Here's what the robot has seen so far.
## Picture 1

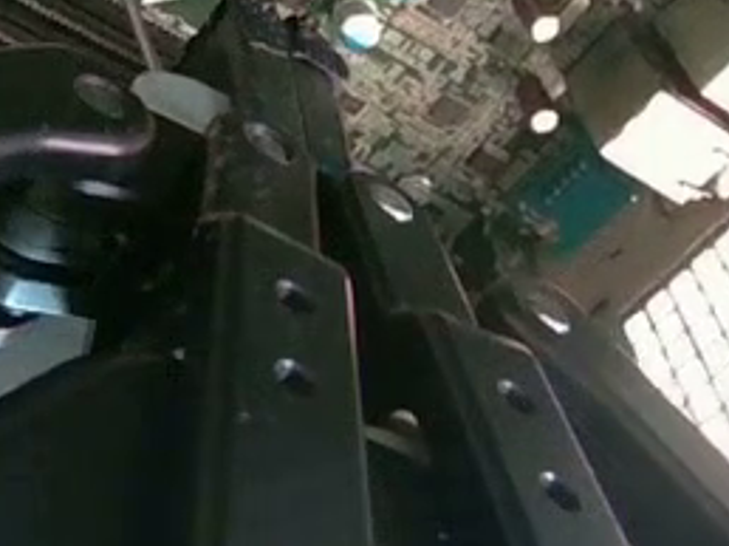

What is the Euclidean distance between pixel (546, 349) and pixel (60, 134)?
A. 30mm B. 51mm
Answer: B. 51mm
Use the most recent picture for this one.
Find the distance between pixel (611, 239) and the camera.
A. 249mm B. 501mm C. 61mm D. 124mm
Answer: A. 249mm
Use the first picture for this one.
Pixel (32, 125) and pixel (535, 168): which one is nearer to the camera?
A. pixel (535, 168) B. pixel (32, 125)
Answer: B. pixel (32, 125)
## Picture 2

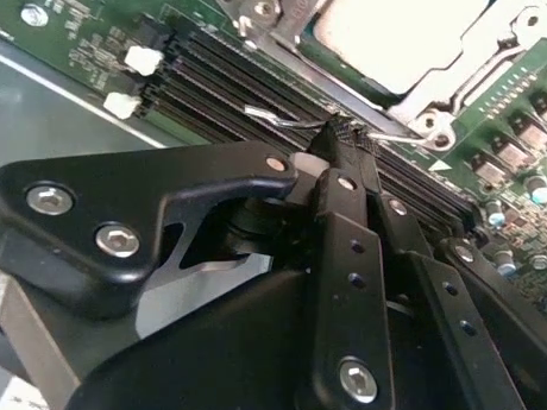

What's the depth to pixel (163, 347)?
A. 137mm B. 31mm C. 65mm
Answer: C. 65mm
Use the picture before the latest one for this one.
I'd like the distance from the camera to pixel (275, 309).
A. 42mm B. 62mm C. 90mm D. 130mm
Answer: C. 90mm
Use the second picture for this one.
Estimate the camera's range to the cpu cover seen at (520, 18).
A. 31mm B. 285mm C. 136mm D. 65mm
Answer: C. 136mm
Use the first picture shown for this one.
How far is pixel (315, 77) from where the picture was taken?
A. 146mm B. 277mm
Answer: A. 146mm
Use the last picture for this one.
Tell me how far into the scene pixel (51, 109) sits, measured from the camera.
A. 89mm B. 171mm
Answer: B. 171mm
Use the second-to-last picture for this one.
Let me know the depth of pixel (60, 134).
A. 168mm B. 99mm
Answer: B. 99mm
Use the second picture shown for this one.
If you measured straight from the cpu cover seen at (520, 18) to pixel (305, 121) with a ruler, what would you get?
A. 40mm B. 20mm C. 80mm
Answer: C. 80mm
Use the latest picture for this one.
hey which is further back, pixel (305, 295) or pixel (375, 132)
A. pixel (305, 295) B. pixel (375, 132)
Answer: B. pixel (375, 132)
